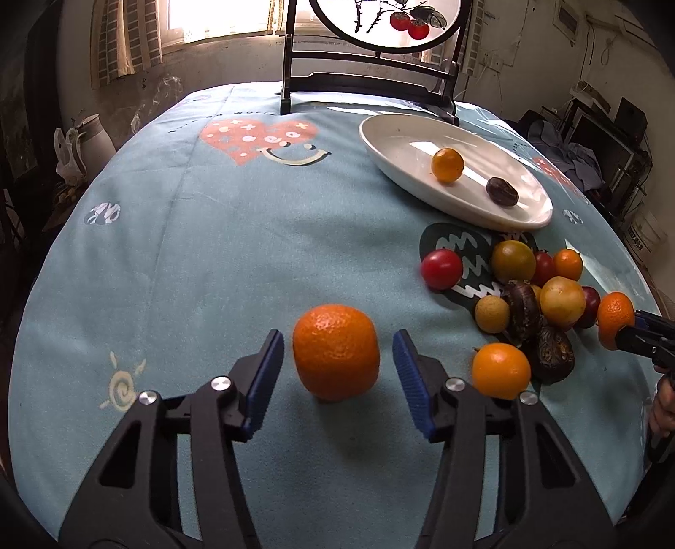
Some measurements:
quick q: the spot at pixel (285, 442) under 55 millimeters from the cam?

no

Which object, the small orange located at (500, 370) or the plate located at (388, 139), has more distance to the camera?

plate

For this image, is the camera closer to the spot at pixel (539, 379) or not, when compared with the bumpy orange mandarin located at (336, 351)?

no

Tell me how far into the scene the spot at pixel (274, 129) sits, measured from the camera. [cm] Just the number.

30.3

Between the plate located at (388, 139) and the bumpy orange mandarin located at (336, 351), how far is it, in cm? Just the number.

29.8

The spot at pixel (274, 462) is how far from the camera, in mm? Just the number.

95

